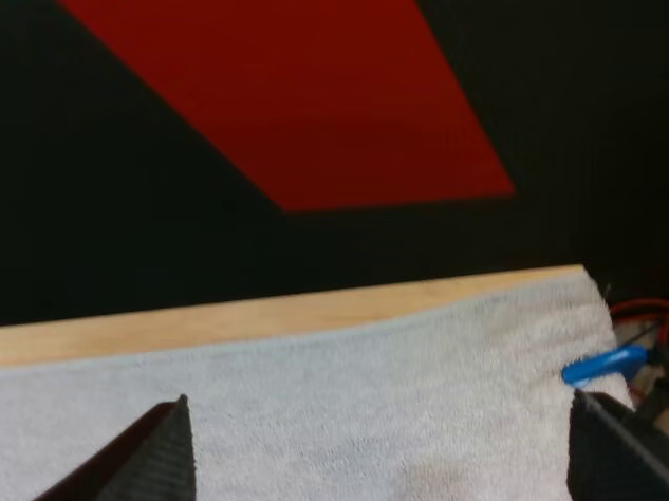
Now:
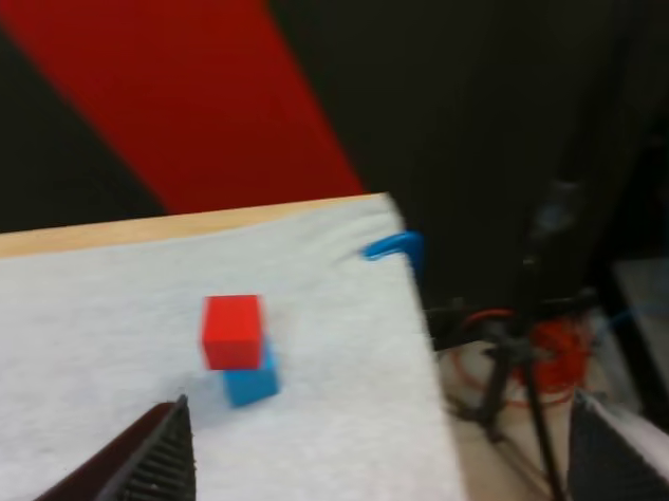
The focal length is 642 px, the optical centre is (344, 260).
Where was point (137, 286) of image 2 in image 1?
[260, 414]
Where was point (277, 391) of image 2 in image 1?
out of view
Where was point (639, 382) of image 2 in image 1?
out of view
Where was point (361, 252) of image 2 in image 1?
[562, 373]
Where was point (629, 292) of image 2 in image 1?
out of view
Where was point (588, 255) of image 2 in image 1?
out of view
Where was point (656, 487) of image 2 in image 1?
on the gripper
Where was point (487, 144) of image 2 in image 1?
out of view
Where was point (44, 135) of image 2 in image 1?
[134, 128]
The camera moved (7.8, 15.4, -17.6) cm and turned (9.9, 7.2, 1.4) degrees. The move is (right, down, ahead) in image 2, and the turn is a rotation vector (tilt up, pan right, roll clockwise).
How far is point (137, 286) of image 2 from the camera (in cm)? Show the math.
In image 1: (260, 414)
Lens distortion: small
With the camera's turn undone = (260, 414) rotated by (-9.9, -7.2, -1.4) degrees = (174, 547)
Shift in y = 547 - 286 = 261 px
Pixels from centre = 547 - 260 = 287 px
Depth = (focal length * move down - pixels from centre * move ahead) / shift = (642 * 15.4 - 287 * (-17.6)) / 261 = (9886.8 - (-5051.2)) / 261 = 14938 / 261 = 57.2 cm
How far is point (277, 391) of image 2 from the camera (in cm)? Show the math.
In image 1: out of view, so can't triangulate
Depth by eye ≈ 50.3 cm
